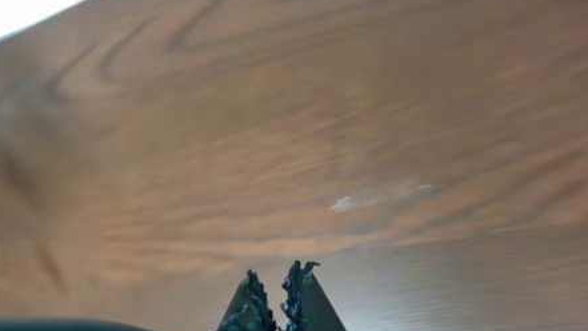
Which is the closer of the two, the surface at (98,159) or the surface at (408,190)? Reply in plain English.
I'd say the surface at (408,190).

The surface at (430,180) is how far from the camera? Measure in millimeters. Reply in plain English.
367mm from the camera.

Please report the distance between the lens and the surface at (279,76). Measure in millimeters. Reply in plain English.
421mm from the camera.

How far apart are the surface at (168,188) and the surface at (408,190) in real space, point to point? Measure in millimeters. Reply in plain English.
It comes to 246mm.

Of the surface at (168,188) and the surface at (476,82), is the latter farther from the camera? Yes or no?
No.

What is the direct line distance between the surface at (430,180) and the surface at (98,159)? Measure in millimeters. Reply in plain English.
Roughly 366mm.

